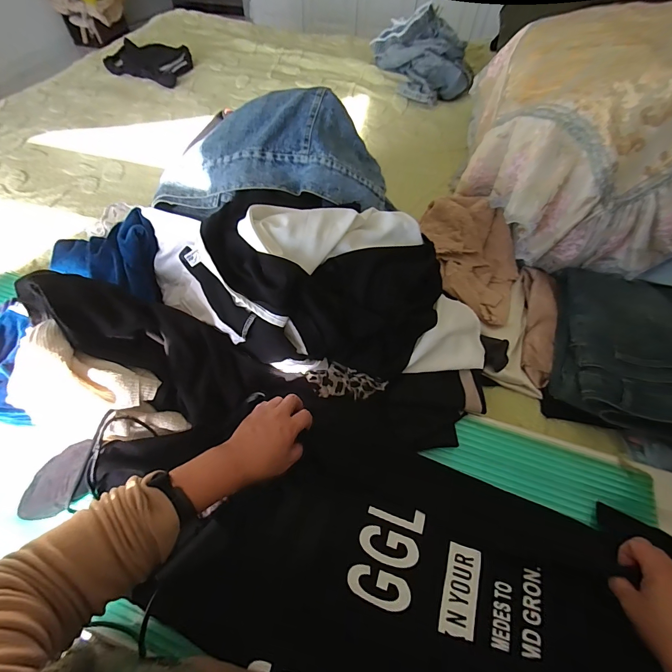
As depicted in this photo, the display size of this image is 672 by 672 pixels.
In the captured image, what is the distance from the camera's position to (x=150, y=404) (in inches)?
17.32

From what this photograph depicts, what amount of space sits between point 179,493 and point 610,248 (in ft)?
2.657

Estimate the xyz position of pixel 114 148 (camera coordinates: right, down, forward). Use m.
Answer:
(-0.687, -0.580, 1.068)

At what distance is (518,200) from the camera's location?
2.073 feet

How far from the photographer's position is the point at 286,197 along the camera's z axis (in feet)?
1.681

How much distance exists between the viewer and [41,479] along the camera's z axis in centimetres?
44.1

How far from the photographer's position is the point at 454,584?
45.0 cm

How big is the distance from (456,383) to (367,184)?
351 mm

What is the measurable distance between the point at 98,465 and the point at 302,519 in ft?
0.864

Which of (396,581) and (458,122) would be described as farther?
(458,122)

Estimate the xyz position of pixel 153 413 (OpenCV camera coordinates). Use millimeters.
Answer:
(-230, 97, 438)

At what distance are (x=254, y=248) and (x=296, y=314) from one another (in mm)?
102

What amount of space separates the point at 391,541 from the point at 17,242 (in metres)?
1.470

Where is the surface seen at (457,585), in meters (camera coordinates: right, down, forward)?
(0.151, 0.312, 0.449)

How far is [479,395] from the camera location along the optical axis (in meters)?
0.589

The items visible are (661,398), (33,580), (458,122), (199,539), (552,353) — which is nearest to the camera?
(33,580)

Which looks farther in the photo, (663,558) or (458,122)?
(458,122)

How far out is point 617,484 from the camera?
0.518 metres

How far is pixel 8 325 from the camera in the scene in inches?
21.50

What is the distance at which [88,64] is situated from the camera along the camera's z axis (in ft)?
4.229

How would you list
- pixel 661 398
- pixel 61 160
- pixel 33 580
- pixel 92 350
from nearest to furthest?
1. pixel 33 580
2. pixel 92 350
3. pixel 661 398
4. pixel 61 160

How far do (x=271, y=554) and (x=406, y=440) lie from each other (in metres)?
0.240

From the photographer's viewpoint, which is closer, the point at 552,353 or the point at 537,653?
the point at 537,653
